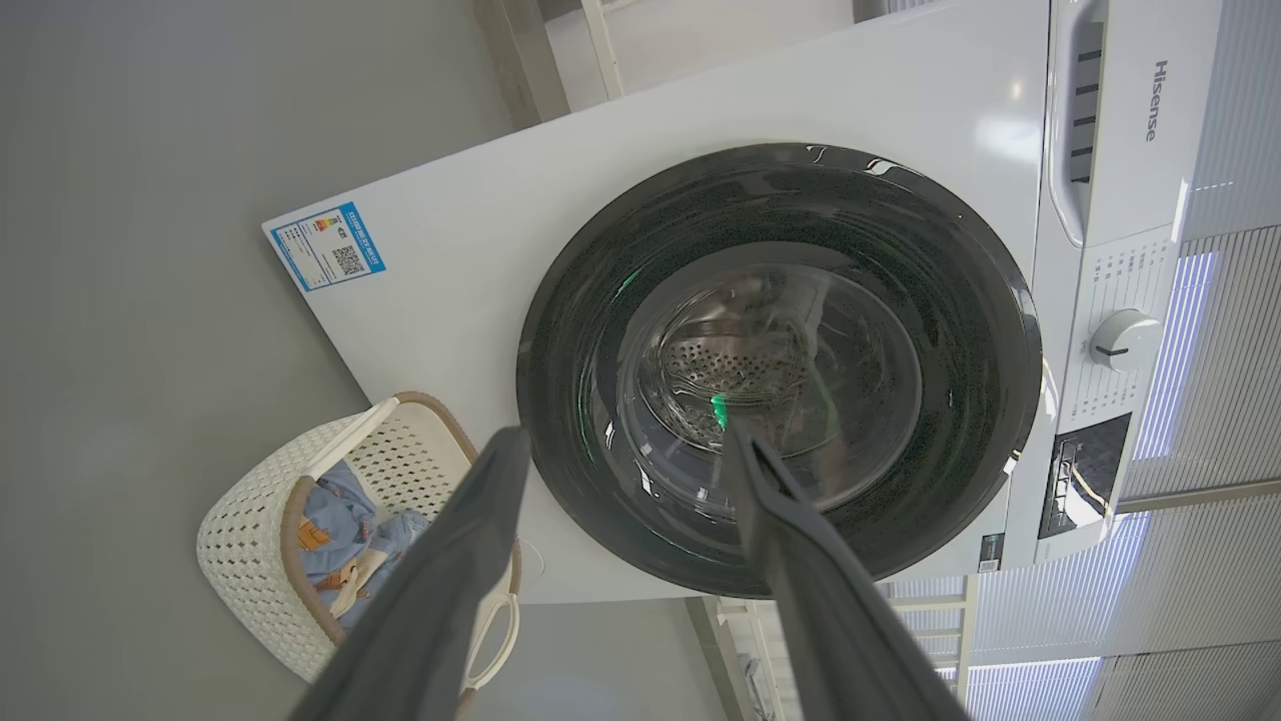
[request] Does the dial lie within pixel columns 0 to width / 2?
A. yes B. no
[reply] B
[request] If the dial were pushed a little toward the right edge of the frame, would it get farther from the centre?
A. yes B. no
[reply] A
[request] Suppose a sheet of paper hides the photo's right half. Would most of the washing machine at (834, 243) be hidden?
A. yes B. no
[reply] A
